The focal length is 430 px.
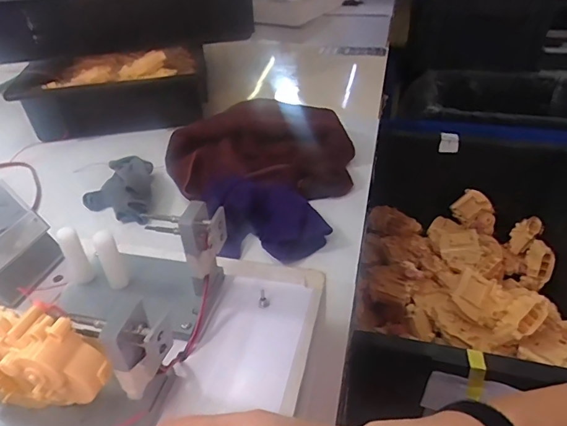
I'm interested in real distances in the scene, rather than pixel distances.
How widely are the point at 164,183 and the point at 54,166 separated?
0.186 metres

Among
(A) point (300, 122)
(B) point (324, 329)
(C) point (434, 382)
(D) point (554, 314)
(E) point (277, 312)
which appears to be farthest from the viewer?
(D) point (554, 314)

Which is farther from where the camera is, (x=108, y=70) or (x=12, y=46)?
(x=108, y=70)

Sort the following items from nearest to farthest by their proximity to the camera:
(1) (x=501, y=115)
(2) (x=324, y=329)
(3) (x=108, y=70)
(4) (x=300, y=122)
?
(2) (x=324, y=329), (4) (x=300, y=122), (3) (x=108, y=70), (1) (x=501, y=115)

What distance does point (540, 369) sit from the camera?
0.457 metres

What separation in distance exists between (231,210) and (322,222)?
0.369 feet

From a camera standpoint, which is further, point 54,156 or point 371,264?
point 371,264

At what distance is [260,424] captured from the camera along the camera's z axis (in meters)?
0.205

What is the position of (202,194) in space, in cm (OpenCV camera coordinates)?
(-10.5, -2.3, 55.6)

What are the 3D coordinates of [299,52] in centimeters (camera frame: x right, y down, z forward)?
(4.9, -49.2, 132.9)

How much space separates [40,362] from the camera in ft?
0.714

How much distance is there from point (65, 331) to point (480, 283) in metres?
0.618

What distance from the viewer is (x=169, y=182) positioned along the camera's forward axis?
0.617 metres

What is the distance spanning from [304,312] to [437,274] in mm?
517

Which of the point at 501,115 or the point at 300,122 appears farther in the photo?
the point at 501,115

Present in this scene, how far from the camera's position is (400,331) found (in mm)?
710

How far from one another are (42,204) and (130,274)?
320mm

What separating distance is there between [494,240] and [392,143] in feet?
0.942

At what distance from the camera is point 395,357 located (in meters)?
0.485

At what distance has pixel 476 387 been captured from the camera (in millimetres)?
469

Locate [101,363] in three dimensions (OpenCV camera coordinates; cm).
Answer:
(-9.9, 8.2, 23.6)

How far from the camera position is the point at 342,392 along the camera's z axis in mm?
366

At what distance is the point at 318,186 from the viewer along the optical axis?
1.885 feet
